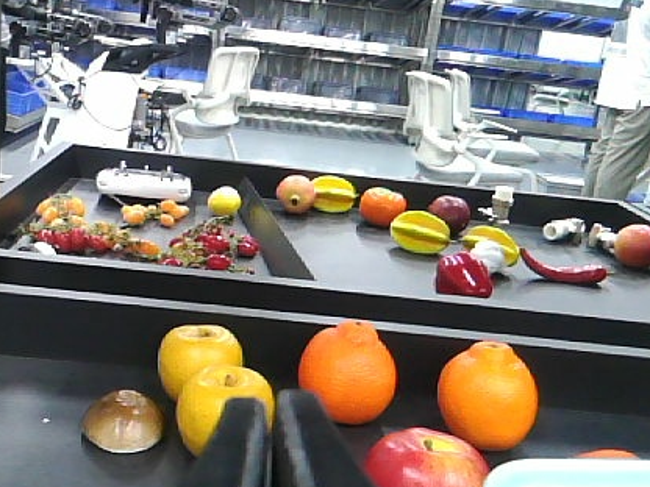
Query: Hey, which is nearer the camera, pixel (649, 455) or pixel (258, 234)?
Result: pixel (649, 455)
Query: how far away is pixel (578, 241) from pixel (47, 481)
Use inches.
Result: 45.0
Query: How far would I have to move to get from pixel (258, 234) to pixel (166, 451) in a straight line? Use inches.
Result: 25.4
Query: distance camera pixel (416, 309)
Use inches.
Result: 35.0
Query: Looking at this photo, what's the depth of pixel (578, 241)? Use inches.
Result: 57.9
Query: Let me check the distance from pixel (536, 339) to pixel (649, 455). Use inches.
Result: 5.8
